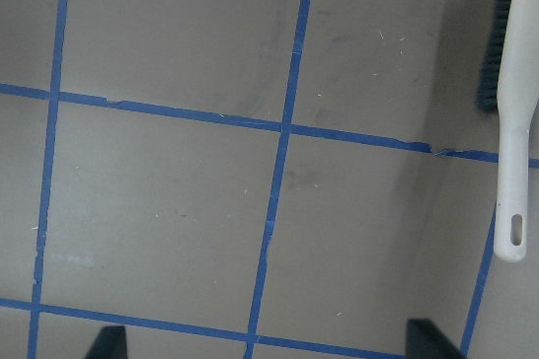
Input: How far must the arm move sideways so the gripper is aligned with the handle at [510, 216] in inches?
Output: 9.2 to the right
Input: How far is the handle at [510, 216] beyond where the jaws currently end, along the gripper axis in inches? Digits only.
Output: 9.7
